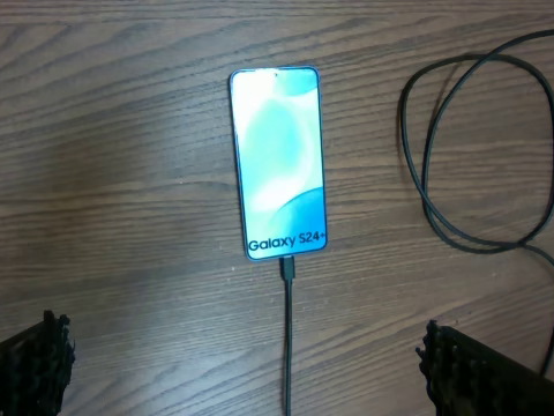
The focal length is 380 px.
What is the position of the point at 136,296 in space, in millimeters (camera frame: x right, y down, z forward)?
(-118, 74, 307)

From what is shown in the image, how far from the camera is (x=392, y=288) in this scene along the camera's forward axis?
0.38m

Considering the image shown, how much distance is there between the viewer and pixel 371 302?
37.8 centimetres

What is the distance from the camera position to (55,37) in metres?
0.26

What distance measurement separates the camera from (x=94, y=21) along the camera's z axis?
26.6 centimetres

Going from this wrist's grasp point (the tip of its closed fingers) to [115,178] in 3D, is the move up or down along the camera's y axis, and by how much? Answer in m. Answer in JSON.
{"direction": "up", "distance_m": 0.057}

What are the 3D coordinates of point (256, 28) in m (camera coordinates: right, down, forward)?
(-0.017, -0.145, 0.302)

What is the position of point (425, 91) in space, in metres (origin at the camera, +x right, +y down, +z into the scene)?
(0.137, -0.108, 0.358)

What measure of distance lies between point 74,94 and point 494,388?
11.78 inches

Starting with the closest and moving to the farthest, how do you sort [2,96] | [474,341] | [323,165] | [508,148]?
[474,341], [2,96], [323,165], [508,148]

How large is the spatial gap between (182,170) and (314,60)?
145mm

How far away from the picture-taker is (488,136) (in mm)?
388

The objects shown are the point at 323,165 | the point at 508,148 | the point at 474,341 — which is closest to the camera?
the point at 474,341

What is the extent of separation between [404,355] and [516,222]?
0.610ft

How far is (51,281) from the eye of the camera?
0.28 m

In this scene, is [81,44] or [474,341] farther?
[81,44]

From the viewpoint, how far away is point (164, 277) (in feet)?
1.02

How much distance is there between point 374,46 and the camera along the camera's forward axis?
33.5 cm

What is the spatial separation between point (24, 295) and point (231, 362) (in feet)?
0.60

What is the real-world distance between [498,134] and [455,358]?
370 millimetres

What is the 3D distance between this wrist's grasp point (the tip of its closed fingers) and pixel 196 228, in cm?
22.7

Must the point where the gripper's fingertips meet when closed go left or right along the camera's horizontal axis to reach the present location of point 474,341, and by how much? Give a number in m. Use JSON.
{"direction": "right", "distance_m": 0.050}

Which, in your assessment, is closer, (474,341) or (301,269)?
(474,341)

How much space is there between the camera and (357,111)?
0.34 meters

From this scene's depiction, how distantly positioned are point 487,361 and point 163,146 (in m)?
0.27

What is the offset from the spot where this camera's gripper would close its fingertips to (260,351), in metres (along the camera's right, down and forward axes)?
(-0.008, 0.101, 0.256)

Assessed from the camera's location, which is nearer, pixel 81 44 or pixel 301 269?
pixel 81 44
